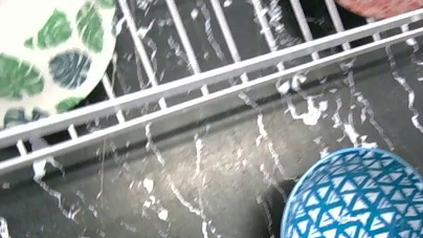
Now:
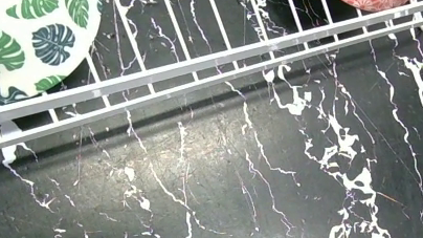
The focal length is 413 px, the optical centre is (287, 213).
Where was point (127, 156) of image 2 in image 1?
[145, 169]
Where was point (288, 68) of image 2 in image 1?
[302, 79]
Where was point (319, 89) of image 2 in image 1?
[334, 98]
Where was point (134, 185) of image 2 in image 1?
[153, 196]
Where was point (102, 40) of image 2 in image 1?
[122, 62]
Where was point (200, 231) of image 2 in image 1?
out of view
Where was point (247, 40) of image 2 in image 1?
[261, 54]
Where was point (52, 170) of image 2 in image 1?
[77, 183]
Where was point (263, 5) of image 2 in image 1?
[276, 20]
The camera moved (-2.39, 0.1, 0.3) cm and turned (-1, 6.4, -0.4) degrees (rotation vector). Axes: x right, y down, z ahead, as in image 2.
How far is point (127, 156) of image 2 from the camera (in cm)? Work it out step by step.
Same point in image 1: (145, 169)
Lens distortion: small
Corrected for the turn = (145, 169) rotated by (1, -6.4, 0.4) degrees = (91, 158)
Parallax in x = 91 - 127 = -36 px
Pixels from centre = 91 - 287 = -196 px
Depth = (focal length * move right - pixels from centre * move ahead) / parallax = (413 * (-2.39) - (-196) * 0.3) / (-36) = (-987.07 - (-58.8)) / (-36) = -928.27 / (-36) = 25.8 cm
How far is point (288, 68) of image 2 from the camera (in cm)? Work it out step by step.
Same point in image 1: (302, 79)
Lens distortion: small
Corrected for the turn = (302, 79) rotated by (1, -6.4, 0.4) degrees = (257, 71)
Parallax in x = 257 - 288 = -31 px
Pixels from centre = 257 - 287 = -30 px
Depth = (focal length * move right - pixels from centre * move ahead) / parallax = (413 * (-2.39) - (-30) * 0.3) / (-31) = (-987.07 - (-9)) / (-31) = -978.07 / (-31) = 31.6 cm
